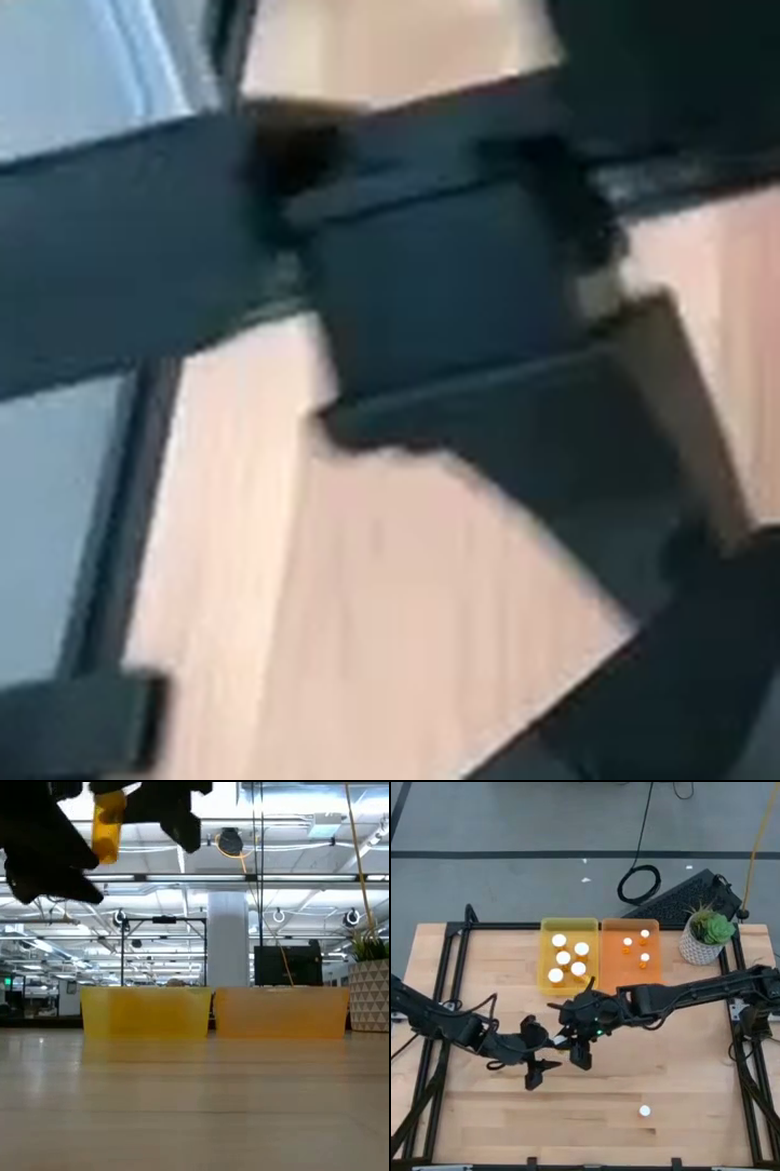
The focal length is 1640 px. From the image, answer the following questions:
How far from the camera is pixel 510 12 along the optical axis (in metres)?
0.460

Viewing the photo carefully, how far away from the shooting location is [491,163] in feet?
0.493

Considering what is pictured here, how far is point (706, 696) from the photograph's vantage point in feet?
0.253

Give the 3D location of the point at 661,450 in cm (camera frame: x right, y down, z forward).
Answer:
(2.6, 0.6, 15.3)

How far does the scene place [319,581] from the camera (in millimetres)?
408

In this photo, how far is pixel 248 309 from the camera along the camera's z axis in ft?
0.492

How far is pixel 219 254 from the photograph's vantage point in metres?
0.149

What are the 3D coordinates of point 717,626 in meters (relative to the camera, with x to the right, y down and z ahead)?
(0.017, 0.013, 0.086)

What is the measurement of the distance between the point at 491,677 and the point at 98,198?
236 mm

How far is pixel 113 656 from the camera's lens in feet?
1.414

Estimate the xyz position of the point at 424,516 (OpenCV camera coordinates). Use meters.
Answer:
(0.010, 0.030, 0.399)

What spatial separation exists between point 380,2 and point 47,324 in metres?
0.358

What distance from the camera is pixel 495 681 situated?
36.6cm

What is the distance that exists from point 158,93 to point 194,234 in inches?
14.05

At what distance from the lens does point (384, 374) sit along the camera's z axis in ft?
0.502
